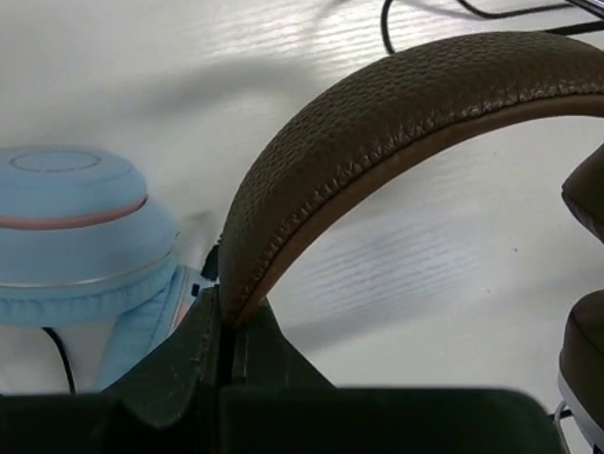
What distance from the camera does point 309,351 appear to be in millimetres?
303

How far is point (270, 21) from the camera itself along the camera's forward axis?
24.8cm

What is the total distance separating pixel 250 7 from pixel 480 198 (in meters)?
0.158

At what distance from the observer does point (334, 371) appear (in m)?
0.311

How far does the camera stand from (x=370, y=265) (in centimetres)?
29.7

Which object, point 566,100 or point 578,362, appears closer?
point 566,100

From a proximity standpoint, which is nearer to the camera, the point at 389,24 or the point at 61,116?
the point at 61,116

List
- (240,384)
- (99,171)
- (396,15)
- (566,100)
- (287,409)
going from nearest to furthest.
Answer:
(287,409) < (240,384) < (566,100) < (99,171) < (396,15)

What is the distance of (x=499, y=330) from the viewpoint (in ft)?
1.092

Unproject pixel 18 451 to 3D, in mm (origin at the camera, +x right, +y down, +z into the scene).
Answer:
(-17, 13, 31)

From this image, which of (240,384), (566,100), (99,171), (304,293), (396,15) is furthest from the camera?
(304,293)

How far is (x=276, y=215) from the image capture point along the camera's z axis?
0.349ft

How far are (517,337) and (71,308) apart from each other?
265 mm

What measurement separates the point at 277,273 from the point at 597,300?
11.8 centimetres

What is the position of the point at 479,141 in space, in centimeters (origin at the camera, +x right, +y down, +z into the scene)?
(9.3, -4.5, 29.4)

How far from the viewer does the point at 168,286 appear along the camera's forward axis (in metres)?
0.219

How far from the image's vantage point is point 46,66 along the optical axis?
0.228m

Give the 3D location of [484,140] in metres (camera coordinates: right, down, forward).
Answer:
(0.096, -0.046, 0.294)

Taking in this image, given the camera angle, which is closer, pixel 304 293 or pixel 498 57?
pixel 498 57

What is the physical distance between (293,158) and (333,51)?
16.6 centimetres

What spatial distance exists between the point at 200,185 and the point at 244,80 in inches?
2.12

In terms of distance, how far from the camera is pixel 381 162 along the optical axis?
4.02 inches

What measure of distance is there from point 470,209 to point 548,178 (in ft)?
0.158
